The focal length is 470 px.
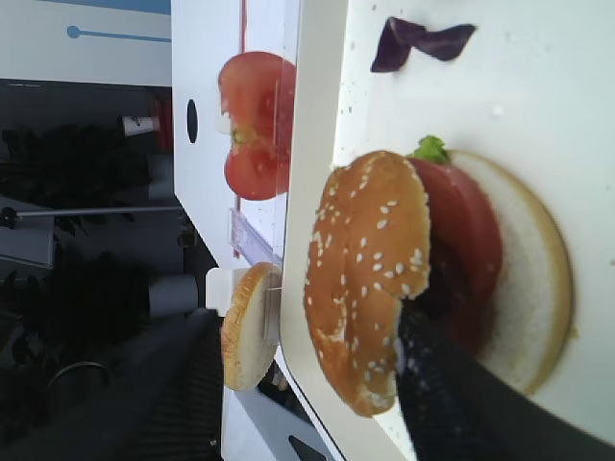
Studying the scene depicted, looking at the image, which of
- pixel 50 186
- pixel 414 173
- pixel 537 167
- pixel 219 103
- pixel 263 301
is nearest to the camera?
pixel 414 173

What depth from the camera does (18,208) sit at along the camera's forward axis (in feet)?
5.081

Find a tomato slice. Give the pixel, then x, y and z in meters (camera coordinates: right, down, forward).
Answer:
[472,240], at (0.053, 0.008, 0.154)

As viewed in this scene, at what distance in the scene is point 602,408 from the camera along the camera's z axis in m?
0.141

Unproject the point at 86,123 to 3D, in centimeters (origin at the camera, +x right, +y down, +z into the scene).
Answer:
(-144.0, -59.6, 303.8)

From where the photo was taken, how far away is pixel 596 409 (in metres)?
0.142

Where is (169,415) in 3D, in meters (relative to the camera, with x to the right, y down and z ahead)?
(-0.024, 0.034, 0.081)

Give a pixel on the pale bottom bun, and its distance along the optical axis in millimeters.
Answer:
(538, 288), 145 millimeters

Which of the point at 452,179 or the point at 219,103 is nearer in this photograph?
the point at 452,179

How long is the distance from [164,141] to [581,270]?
67.38 inches

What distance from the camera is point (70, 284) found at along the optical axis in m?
3.411

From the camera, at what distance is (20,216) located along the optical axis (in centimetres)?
152.9

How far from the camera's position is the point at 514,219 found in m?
0.149

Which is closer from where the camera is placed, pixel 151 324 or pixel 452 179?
pixel 452 179

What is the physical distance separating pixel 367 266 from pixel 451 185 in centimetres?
5.5

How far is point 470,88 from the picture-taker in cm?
17.9

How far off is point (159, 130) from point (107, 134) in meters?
1.611

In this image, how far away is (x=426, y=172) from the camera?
0.160 m

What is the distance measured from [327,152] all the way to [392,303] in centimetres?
17.7
